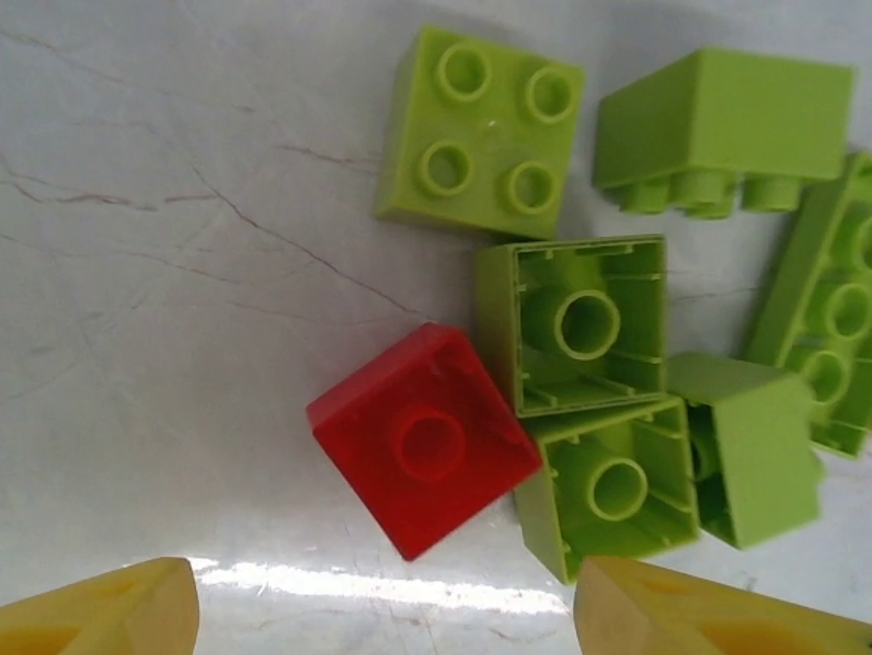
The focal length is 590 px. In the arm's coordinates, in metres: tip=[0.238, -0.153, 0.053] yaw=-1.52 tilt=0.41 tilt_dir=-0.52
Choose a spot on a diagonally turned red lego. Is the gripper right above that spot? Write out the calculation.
Diagonally turned red lego: at (423, 438)
Going straight down, the gripper lands at: (344, 505)
Gap right in the picture ≈ 0.011 m
Gap up in the picture ≈ 0.019 m
Picture right, in the arm's axes = (cos(yaw), sin(yaw)) = (cos(-1.52), sin(-1.52)) = (0.051, -0.999)
Picture up, in the arm's axes = (-sin(yaw), cos(yaw)) = (0.999, 0.051)
Move = gap right · picture right + gap up · picture up = 0.011 · (0.051, -0.999) + 0.019 · (0.999, 0.051) = (0.020, -0.010) m
Goal = tip + move = (0.238, -0.153) + (0.020, -0.010) = (0.258, -0.163) m
Distance to move = √(0.020² + (-0.010)²) = 0.022 m
Lined up (within 0.02 m)? 0.022 ≥ 0.02, so no
